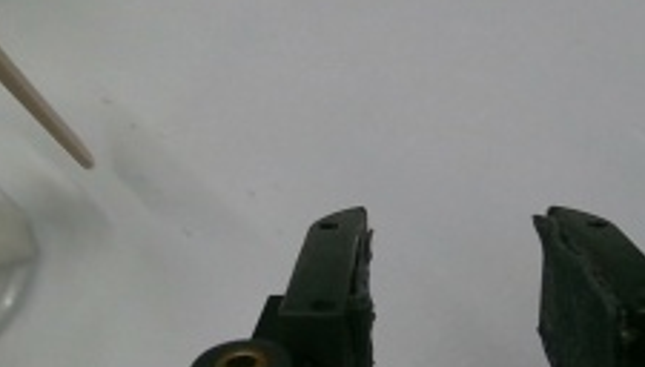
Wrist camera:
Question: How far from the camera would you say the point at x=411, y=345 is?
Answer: 19.2 cm

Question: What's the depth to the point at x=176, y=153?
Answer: 26.0 cm

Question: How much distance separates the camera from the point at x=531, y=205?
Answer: 21.6 cm

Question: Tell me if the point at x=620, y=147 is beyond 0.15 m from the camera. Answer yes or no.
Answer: Yes

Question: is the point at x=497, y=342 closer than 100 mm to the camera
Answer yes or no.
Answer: No

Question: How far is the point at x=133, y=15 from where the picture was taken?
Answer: 32.2 cm

